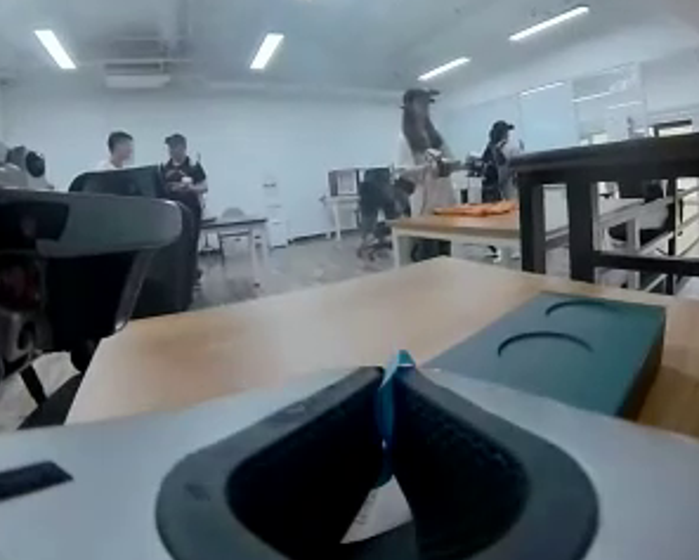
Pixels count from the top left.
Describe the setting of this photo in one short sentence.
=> It is a bright indoor room with white walls, several tables and a few people standing around.
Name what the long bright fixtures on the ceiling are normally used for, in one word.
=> Lighting
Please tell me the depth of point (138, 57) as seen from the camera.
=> 4.38 m
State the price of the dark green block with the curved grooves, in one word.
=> Unknown
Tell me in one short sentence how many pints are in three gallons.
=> There are 24 pints in three gallons.
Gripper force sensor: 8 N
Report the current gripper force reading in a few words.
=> It reads 8 N.
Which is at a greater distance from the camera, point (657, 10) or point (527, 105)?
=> Point (527, 105)
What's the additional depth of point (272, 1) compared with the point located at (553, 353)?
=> 3.54 m
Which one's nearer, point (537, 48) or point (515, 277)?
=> Point (515, 277)
